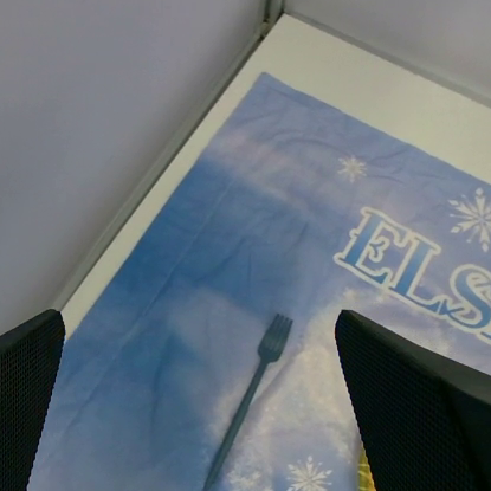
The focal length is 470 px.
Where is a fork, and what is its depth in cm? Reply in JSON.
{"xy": [275, 337], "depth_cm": 46.1}
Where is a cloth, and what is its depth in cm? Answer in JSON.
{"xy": [307, 215], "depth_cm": 50.8}
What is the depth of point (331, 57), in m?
0.586
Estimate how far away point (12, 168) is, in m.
0.352
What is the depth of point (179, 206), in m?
0.514
